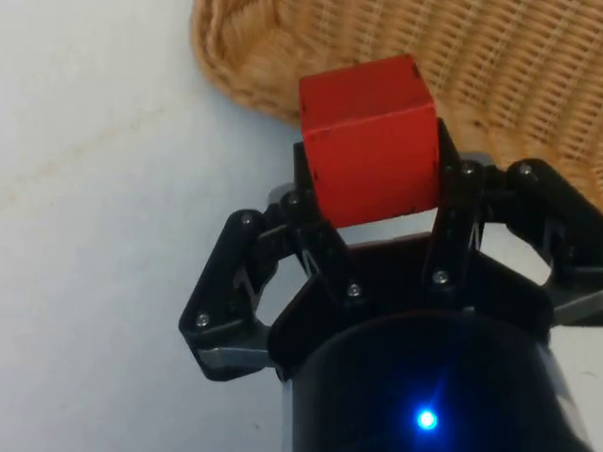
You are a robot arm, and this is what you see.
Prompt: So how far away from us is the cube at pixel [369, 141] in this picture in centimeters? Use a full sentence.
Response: The z-distance from the camera to the cube at pixel [369, 141] is 19.2 cm.

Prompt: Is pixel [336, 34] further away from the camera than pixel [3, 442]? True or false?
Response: False

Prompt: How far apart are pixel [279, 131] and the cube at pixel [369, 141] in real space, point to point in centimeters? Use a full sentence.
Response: The vector from pixel [279, 131] to the cube at pixel [369, 141] has a length of 18.2 cm.

